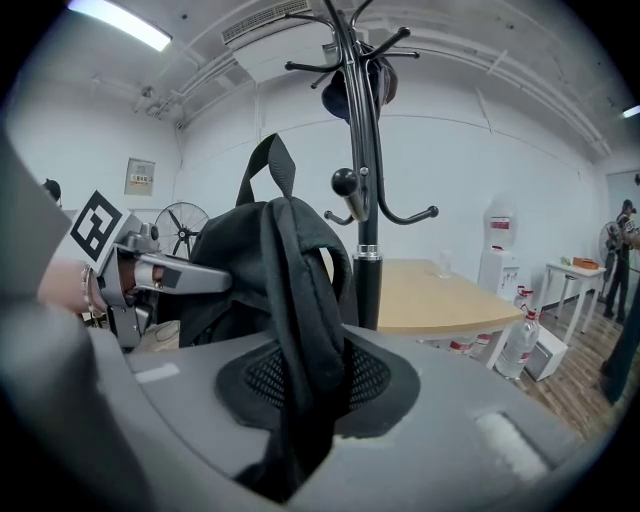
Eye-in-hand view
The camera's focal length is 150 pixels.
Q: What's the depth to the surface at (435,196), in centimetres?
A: 108.9cm
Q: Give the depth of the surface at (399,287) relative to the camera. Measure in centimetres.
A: 64.0cm
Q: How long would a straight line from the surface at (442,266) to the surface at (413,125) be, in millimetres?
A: 1316mm
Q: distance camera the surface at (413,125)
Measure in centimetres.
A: 102.7cm
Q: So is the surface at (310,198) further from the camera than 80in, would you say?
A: no
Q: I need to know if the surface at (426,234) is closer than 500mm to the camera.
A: no
